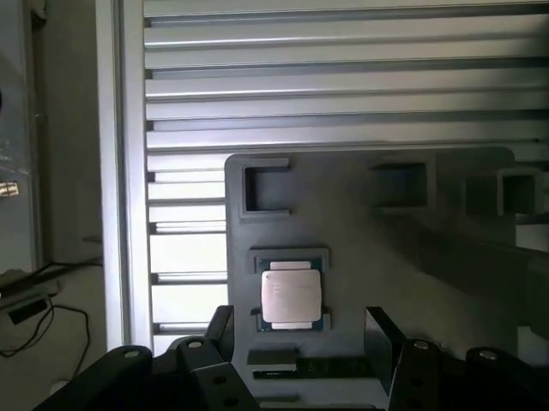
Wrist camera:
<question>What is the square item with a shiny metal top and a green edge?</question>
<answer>A computer processor (CPU)</answer>
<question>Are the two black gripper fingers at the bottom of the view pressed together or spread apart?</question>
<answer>Spread apart</answer>
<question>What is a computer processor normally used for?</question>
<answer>It carries out the instructions of a computer's programs.</answer>
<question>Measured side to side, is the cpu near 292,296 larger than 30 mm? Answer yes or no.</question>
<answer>Yes.</answer>
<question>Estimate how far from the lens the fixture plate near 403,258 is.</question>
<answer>About 249 mm.</answer>
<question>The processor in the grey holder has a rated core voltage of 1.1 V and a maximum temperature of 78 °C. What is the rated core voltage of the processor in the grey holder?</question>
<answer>Its rated core voltage is 1.1 V.</answer>
